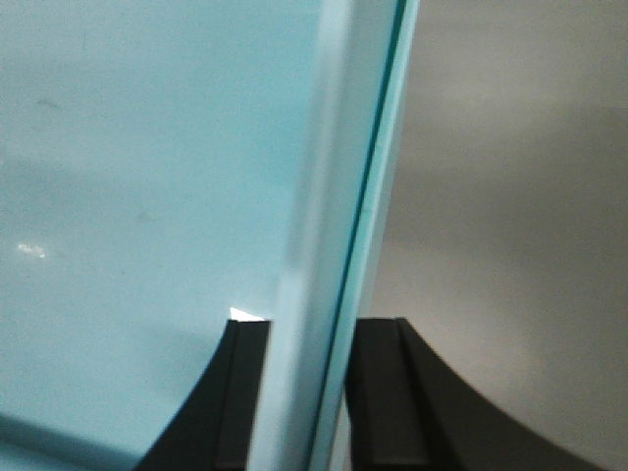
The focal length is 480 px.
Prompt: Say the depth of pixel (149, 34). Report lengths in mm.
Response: 196mm.

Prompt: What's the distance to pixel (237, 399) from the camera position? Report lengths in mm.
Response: 83mm.

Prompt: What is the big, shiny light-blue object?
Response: It is a plastic bin.

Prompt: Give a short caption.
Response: Gripper at the edge of a light-blue bin

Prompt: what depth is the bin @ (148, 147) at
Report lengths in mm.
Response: 195mm.

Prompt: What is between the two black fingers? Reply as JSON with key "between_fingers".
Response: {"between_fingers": "rim of the light-blue bin"}

